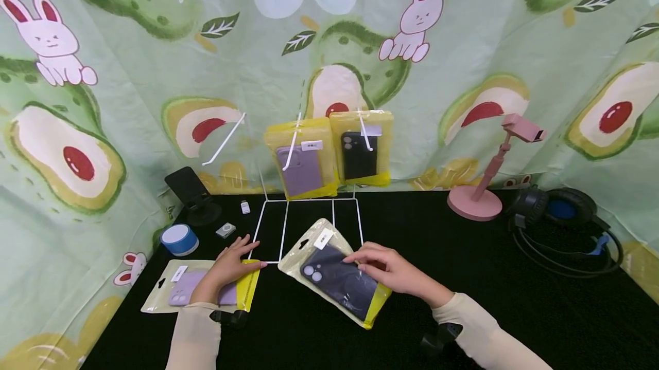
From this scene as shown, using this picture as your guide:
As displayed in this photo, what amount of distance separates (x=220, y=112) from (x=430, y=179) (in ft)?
1.786

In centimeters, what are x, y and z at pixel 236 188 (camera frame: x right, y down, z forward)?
(-25.7, 1.2, 70.4)

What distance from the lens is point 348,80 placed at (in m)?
0.465

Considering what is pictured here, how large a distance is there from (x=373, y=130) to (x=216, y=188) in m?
0.475

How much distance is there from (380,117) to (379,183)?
0.592ft

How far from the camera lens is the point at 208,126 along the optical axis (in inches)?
21.62

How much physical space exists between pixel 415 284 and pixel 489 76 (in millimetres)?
446

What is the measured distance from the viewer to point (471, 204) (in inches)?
25.06

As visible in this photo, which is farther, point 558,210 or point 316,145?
point 558,210

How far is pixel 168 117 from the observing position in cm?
52.2

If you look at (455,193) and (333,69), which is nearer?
(333,69)

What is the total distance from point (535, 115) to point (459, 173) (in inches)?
8.10

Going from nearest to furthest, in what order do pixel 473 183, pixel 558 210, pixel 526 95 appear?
pixel 526 95 → pixel 558 210 → pixel 473 183

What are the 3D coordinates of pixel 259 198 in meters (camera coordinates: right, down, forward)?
(-0.189, 0.043, 0.699)

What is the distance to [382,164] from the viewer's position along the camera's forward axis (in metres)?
0.547

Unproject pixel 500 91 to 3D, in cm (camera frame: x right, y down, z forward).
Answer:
(34.2, -20.6, 50.2)

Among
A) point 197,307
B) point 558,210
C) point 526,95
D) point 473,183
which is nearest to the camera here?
point 197,307

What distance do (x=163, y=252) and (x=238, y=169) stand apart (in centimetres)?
27.6

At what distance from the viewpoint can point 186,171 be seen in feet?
1.976

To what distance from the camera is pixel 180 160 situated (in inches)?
25.08

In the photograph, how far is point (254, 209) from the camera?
688mm

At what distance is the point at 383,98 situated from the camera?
52.1 cm

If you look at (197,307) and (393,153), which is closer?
(197,307)
